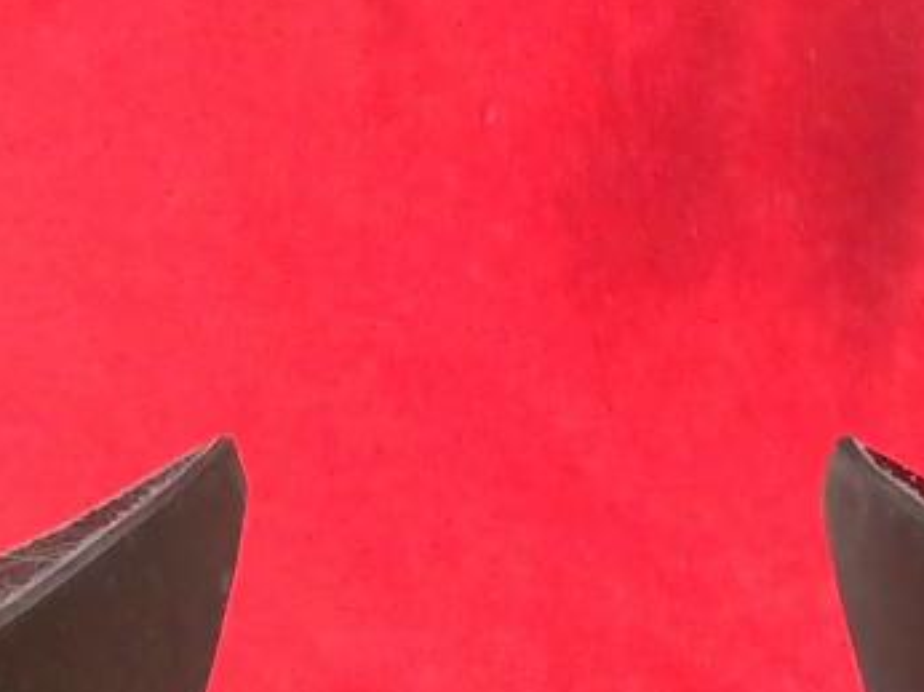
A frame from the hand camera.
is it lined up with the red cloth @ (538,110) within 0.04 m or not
Yes

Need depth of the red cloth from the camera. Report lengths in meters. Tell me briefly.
Somewhere near 0.243 m.

